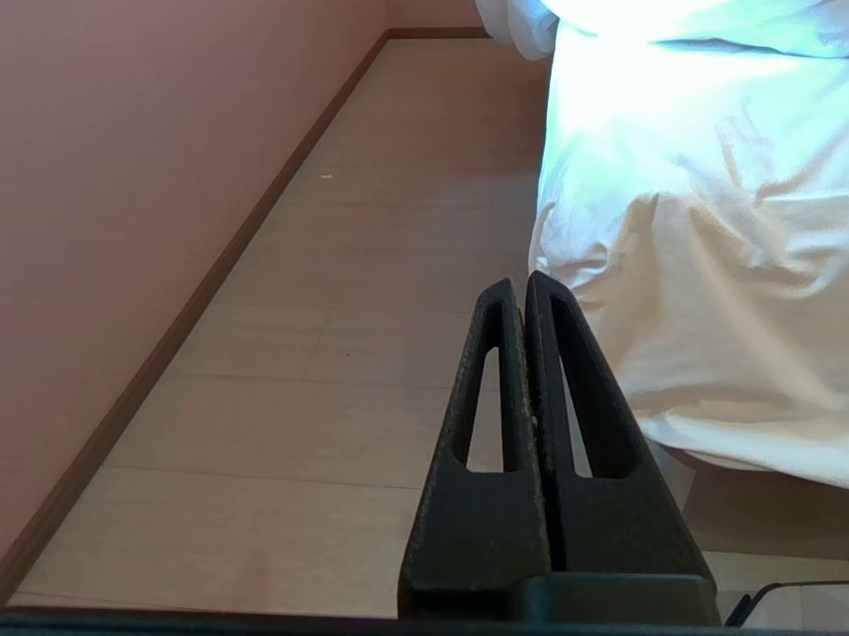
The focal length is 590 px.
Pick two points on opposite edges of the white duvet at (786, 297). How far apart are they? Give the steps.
Actual size ≈ 35.2 cm
Edge pixels: (786, 55), (786, 472)
Apparent size = 472 - 55 = 417 px
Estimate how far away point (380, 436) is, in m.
0.919
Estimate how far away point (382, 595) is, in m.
0.731
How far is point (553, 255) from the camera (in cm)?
47.6
